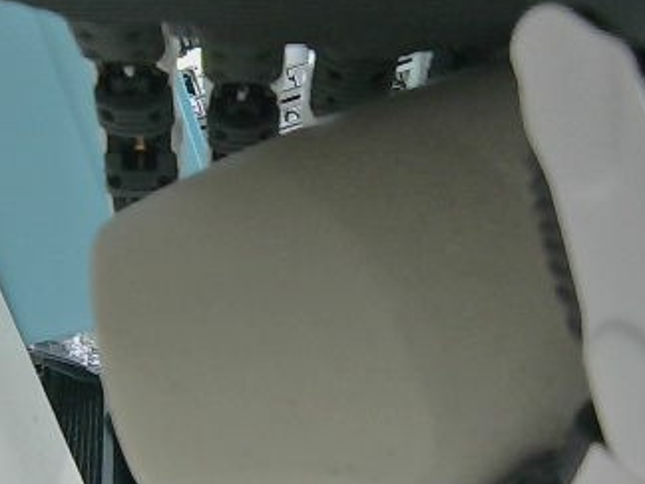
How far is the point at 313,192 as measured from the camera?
119mm

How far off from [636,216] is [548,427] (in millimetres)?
38

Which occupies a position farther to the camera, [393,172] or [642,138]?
[393,172]

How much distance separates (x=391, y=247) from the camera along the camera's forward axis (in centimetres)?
11.3

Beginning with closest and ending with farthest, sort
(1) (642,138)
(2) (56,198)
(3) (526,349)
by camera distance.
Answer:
(1) (642,138) < (3) (526,349) < (2) (56,198)

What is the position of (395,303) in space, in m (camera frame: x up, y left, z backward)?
(-0.007, -0.009, -0.111)

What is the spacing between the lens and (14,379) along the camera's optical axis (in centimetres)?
43.8

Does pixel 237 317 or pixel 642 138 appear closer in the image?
pixel 642 138

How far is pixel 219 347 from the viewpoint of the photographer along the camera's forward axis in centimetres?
11.7

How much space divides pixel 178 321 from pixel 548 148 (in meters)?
0.056

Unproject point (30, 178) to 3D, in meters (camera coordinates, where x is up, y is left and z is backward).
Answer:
(0.032, 0.145, -0.449)

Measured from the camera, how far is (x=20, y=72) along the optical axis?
0.435 m

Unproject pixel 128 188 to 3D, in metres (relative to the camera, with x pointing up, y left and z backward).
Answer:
(0.009, 0.034, -0.160)

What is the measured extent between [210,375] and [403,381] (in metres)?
0.025

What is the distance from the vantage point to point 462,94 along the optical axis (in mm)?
120

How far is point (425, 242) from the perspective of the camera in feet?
0.368

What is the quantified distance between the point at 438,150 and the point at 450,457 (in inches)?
1.48

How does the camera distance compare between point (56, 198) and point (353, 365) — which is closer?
point (353, 365)

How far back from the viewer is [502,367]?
10.9cm

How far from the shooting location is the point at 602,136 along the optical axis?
7.8 cm

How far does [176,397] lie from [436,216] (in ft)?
0.135

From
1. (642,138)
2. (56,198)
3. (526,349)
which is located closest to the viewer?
(642,138)

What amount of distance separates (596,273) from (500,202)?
0.028m
